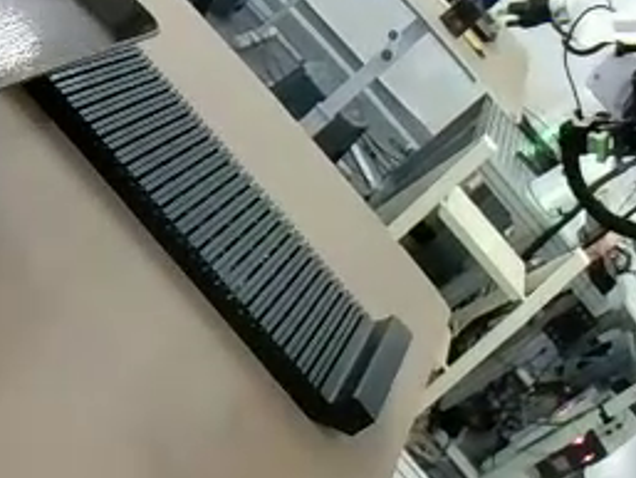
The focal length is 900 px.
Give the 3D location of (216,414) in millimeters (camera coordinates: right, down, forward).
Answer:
(-76, 134, 672)

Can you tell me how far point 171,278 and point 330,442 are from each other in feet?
0.648

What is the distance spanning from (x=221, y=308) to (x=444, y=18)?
1884 mm

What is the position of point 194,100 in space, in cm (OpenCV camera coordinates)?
(-13.0, -15.0, 95.2)

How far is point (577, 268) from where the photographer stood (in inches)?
88.38

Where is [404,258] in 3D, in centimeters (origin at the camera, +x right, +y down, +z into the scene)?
(11.0, 2.4, 113.4)

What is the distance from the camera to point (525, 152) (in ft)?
9.455

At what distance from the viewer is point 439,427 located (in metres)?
3.162

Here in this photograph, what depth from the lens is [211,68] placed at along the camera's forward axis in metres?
1.044

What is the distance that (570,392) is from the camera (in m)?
3.135

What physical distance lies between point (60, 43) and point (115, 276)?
0.183 m

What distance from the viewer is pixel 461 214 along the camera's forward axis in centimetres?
217.4

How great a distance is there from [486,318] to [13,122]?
2.017m

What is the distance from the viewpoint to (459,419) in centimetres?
319.0

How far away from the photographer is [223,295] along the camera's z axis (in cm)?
75.3

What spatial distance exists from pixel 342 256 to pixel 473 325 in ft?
5.469

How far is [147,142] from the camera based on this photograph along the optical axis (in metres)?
0.800
